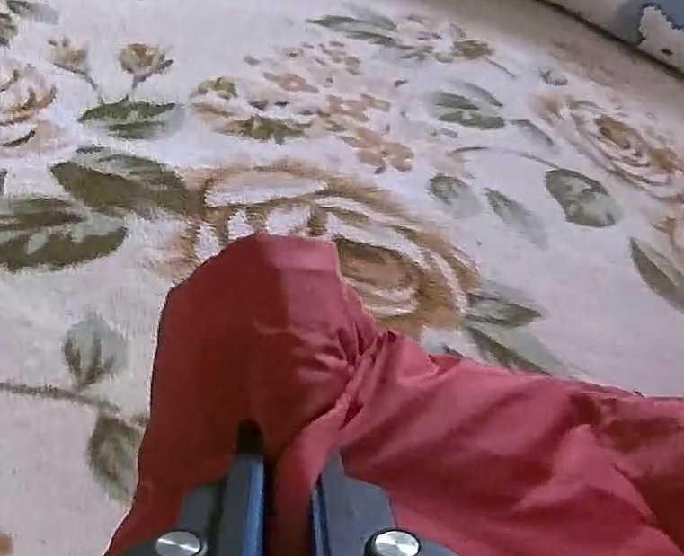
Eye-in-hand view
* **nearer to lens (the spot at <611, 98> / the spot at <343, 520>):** The spot at <343, 520>.
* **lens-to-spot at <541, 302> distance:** 0.33 m.
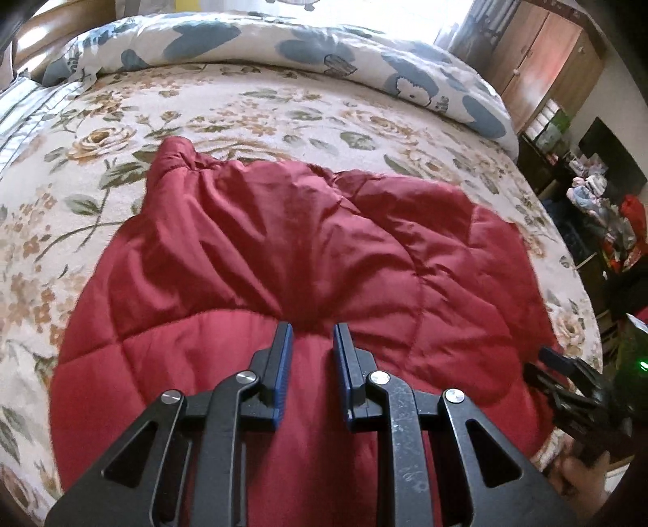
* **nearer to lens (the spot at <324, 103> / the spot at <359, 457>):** The spot at <359, 457>.
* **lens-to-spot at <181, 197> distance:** 0.13 m.
